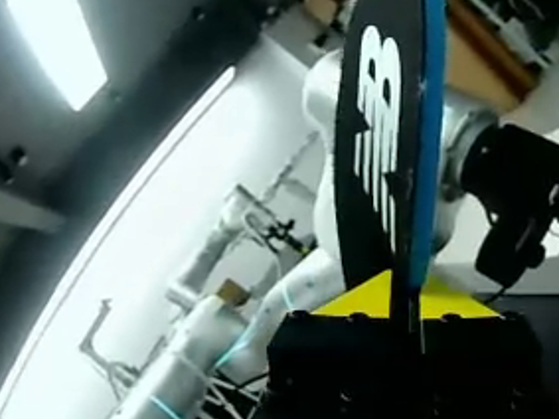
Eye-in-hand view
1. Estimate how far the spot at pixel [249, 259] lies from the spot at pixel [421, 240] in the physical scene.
It comes to 4.46 metres.
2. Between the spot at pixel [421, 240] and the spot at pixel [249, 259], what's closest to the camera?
The spot at pixel [421, 240].
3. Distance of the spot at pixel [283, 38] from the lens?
Estimated at 5.18 metres.
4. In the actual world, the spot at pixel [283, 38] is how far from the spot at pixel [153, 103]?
Straight line: 1.90 metres.
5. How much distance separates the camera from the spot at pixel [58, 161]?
4.34 metres or so.
